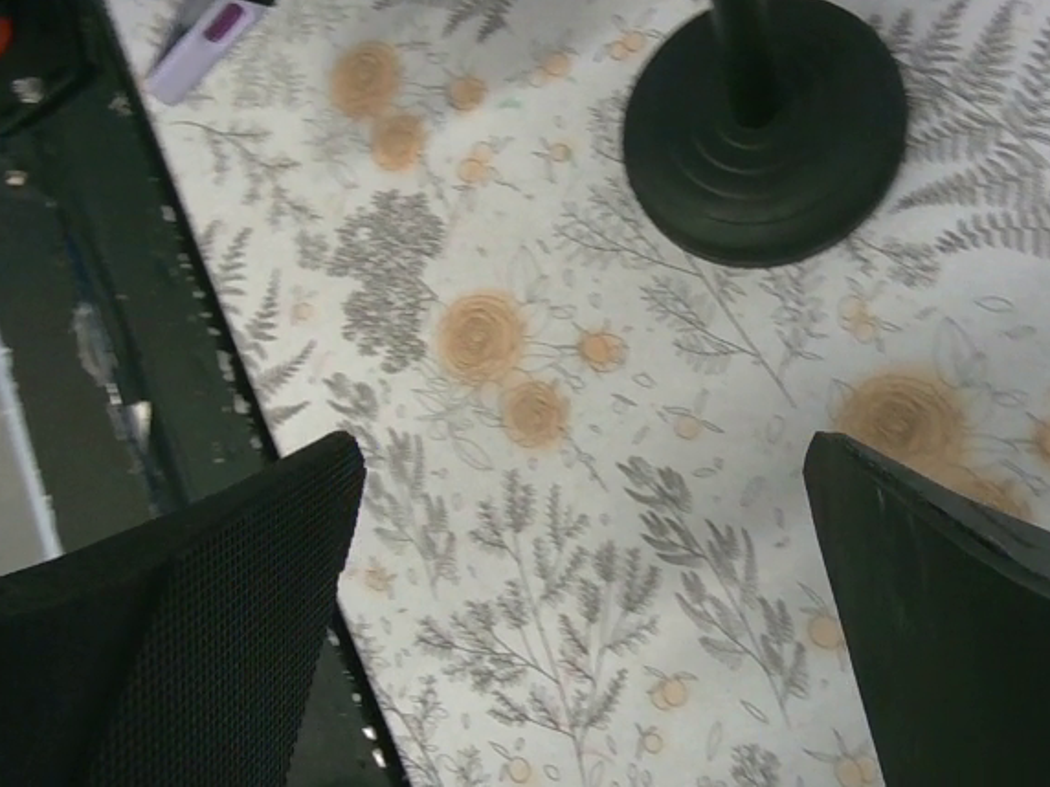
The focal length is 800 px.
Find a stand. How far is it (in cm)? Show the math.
Position in the image: (768, 118)
Edge pixels: (650, 61), (906, 129)
Span in pixels = √((906 - 650)² + (129 - 61)²) = 265 px
Physical span ≈ 10.5 cm
Depth = focal length · physical span / span in pixels = 800 · 10.5 / 265 = 31.7 cm
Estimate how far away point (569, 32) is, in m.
0.355
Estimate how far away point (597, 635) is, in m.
0.306
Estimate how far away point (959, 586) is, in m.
0.090
